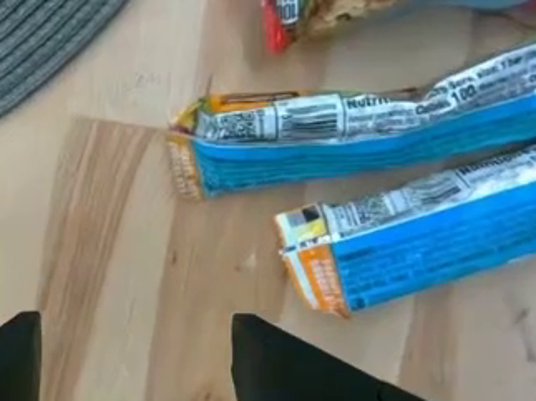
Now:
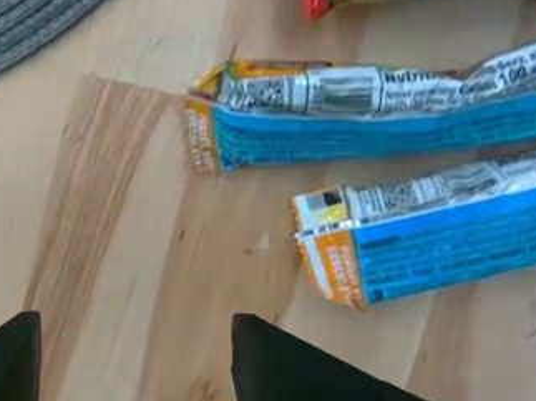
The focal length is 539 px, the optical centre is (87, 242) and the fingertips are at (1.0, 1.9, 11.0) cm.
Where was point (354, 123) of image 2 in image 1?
[322, 147]
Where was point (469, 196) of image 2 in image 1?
[435, 205]
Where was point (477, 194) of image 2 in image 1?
[442, 203]
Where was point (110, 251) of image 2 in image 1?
[108, 278]
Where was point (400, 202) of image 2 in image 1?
[373, 215]
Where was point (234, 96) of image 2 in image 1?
[210, 130]
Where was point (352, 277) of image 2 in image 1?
[335, 287]
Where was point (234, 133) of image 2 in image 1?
[214, 163]
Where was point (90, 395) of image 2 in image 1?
out of view
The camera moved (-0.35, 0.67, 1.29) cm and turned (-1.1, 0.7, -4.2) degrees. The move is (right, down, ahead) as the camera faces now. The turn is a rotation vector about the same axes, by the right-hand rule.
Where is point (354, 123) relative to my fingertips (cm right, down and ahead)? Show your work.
In image 1: (322, 147)
Lens distortion: small
Corrected for the turn = (322, 147) rotated by (1.1, -0.7, 4.2) degrees = (322, 154)
Disparity in x = 322 - 354 = -32 px
Pixels from centre = 322 - 87 = 235 px
Depth = (focal length × move right - pixels from centre × move ahead) / disparity = (539 × (-0.35) - 235 × 1.29) / (-32) = (-188.65 - 303.15) / (-32) = -491.8 / (-32) = 15.4 cm
Right of the camera = (x - centre x) × depth / focal length = (354 - 87) × 15.4 / 539 = 7.6 cm
Down from the camera = (y - centre y) × depth / focal length = (123 - 242) × 15.4 / 539 = -3.4 cm
Offset = (right, down, depth) - fingertips = (7.6, -3.4, 15.4) - (1.0, 1.9, 11.0) = (6.6, -5.3, 4.4) cm
Between the fingers? no
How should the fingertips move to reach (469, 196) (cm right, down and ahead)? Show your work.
In image 1: (435, 205)
Lens distortion: small
Corrected for the turn = (435, 205) rotated by (1.1, -0.7, 4.2) degrees = (428, 220)
Disparity in x = 428 - 469 = -41 px
Pixels from centre = 428 - 87 = 341 px
Depth = (focal length × move right - pixels from centre × move ahead) / disparity = (539 × (-0.35) - 341 × 1.29) / (-41) = (-188.65 - 439.89) / (-41) = -628.54 / (-41) = 15.3 cm
Right of the camera ≈ 11.0 cm
Down from the camera ≈ -1.3 cm
Offset = (right, down, depth) - fingertips = (11.0, -1.3, 15.3) - (1.0, 1.9, 11.0) = (10.0, -3.2, 4.3) cm
Between the fingers? no
